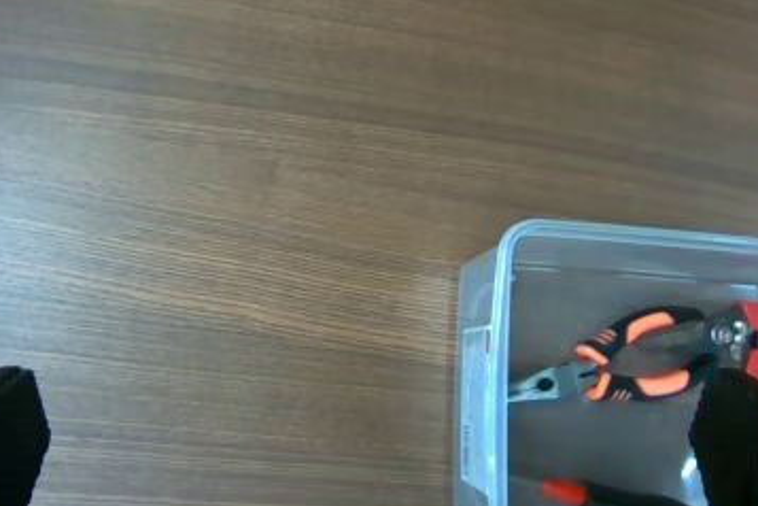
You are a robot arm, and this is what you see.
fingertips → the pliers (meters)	0.413
